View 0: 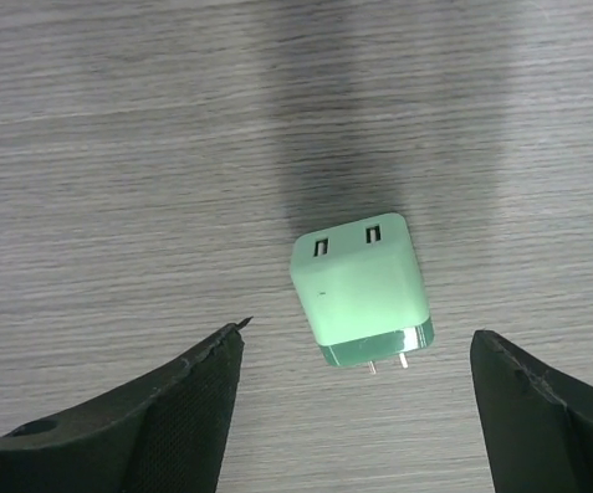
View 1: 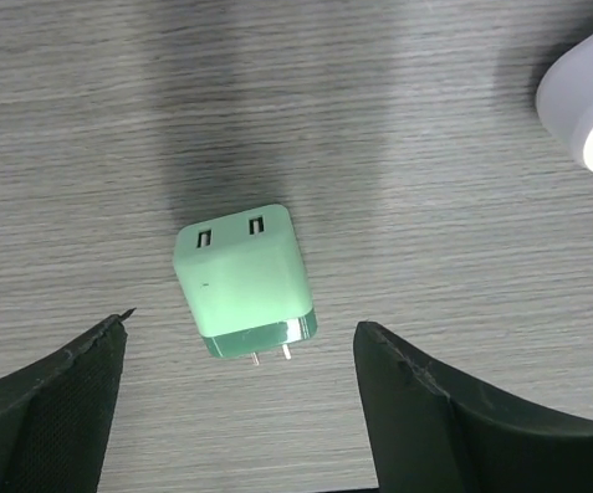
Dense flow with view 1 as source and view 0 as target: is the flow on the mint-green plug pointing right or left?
right
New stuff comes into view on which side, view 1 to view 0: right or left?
left
